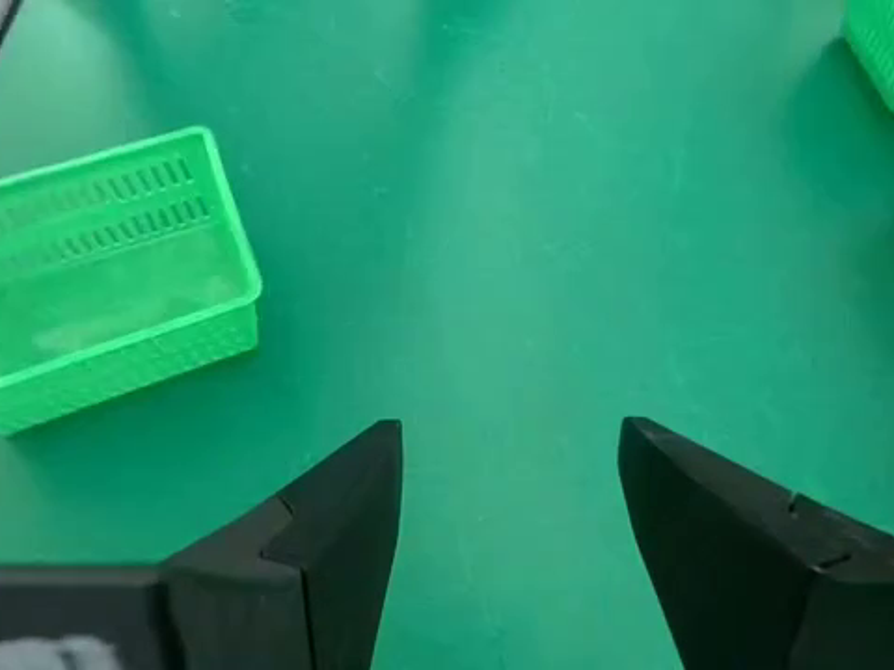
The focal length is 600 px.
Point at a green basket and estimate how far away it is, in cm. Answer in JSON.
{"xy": [69, 285], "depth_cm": 31.7}
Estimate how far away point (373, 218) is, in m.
0.34
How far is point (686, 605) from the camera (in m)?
0.08
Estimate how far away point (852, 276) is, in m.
0.32
